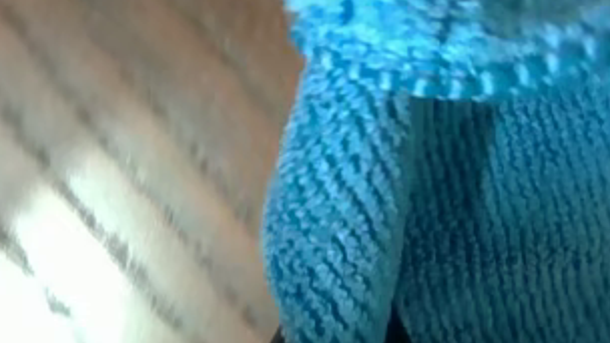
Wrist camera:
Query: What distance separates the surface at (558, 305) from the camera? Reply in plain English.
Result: Seen from the camera, the surface at (558, 305) lies at a depth of 98 mm.
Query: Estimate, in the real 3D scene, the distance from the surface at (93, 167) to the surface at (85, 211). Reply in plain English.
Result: A straight line from the surface at (93, 167) to the surface at (85, 211) would be 7 mm long.
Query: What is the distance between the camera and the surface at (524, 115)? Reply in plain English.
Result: The distance from the camera to the surface at (524, 115) is 93 mm.
